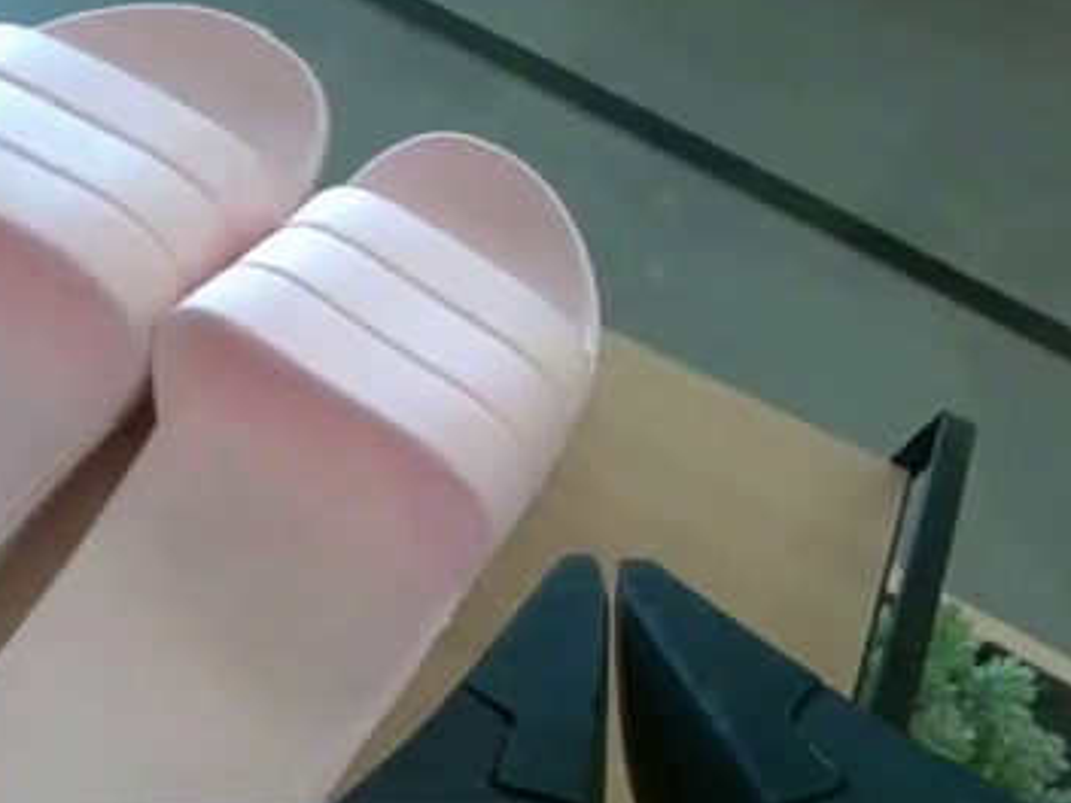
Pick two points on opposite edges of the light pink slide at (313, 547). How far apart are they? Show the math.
Real size: about 8.8 cm
Edge pixels: (144, 453), (444, 620)
Size in the image = sqrt((444 - 144)^2 + (620 - 453)^2) = 343 px
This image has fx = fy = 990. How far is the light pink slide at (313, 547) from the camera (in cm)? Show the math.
Distance from the camera = focal length * real size / size in the image = 990 * 8.8 / 343 = 25.4 cm
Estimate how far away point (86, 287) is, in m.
0.246
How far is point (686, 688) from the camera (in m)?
0.078
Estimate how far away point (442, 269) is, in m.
0.262
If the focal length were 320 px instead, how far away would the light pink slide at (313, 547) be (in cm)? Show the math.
Distance from the camera = focal length * real size / size in the image = 320 * 8.8 / 343 = 8.2 cm
